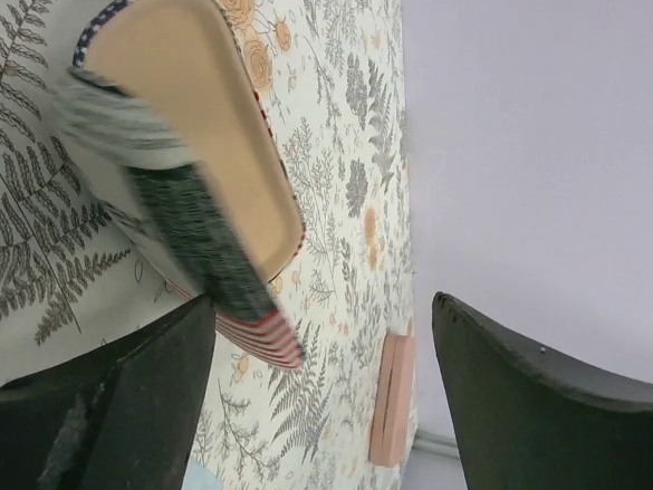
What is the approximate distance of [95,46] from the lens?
13.2cm

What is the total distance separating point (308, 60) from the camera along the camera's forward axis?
1.049 ft

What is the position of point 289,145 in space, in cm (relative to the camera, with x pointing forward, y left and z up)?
(30.3, 2.5, 6.9)

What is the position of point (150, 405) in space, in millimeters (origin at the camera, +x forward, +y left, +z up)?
(96, 39, -36)

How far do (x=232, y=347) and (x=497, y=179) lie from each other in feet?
1.50

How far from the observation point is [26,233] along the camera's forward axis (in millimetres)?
143

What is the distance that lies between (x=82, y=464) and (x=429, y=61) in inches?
22.73

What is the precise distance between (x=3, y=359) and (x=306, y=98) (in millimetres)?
250

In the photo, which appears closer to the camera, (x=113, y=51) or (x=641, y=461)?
(x=641, y=461)

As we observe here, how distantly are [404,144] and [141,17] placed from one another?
492mm

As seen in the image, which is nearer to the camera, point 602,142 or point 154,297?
point 154,297

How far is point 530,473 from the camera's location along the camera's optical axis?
0.260ft

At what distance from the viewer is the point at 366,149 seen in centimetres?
45.4

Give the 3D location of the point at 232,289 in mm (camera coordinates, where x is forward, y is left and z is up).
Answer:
(139, 30, -14)

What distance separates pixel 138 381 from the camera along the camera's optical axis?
0.09 metres

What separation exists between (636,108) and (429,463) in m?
0.66

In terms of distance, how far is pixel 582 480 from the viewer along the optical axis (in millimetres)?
64

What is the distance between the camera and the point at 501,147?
563 mm

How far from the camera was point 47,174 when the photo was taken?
5.83 inches

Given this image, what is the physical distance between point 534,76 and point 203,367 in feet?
1.73

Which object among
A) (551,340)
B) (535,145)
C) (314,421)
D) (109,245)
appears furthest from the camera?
(551,340)

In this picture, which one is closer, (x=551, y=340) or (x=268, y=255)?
(x=268, y=255)

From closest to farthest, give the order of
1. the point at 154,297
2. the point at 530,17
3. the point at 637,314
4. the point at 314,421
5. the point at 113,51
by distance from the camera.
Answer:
the point at 113,51 → the point at 154,297 → the point at 314,421 → the point at 530,17 → the point at 637,314
